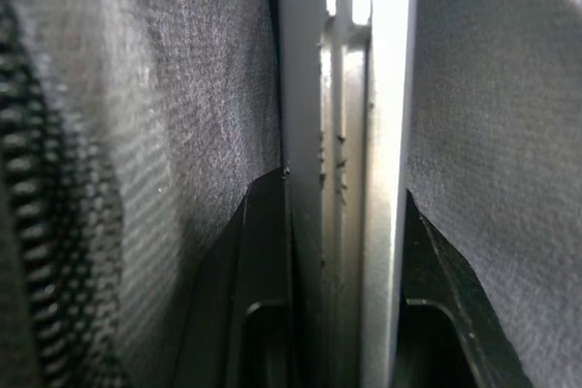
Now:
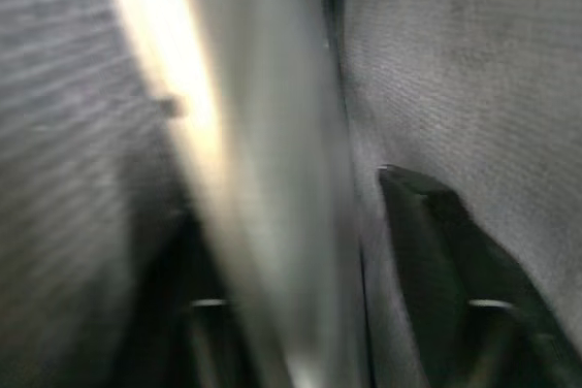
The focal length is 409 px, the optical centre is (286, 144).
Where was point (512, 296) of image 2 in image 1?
on the gripper
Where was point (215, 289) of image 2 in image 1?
on the gripper
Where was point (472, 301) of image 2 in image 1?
on the gripper
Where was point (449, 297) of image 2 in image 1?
on the gripper
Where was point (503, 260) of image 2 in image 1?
on the gripper
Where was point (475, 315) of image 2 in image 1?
on the gripper
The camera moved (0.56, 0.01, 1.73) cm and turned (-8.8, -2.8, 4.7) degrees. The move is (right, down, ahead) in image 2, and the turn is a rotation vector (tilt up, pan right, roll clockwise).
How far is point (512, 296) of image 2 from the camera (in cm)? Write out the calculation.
In image 1: it moves with the camera, so can't triangulate
Estimated depth ≈ 6.0 cm
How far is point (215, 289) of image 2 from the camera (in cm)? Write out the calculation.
In image 1: it moves with the camera, so can't triangulate
Estimated depth ≈ 6.9 cm
